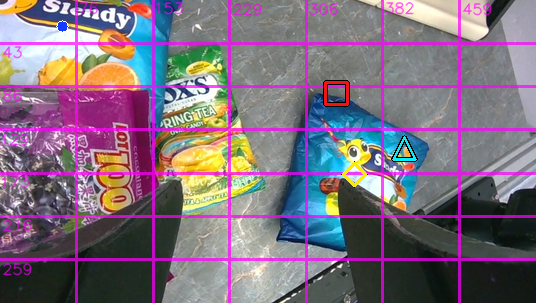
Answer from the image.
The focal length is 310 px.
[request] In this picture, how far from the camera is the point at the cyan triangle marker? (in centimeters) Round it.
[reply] 41
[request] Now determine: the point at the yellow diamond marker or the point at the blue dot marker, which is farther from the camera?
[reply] point at the yellow diamond marker
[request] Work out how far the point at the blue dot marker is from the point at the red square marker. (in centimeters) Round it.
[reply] 31
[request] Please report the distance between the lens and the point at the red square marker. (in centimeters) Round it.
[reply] 42
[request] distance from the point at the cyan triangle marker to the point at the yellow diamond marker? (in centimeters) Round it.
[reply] 9
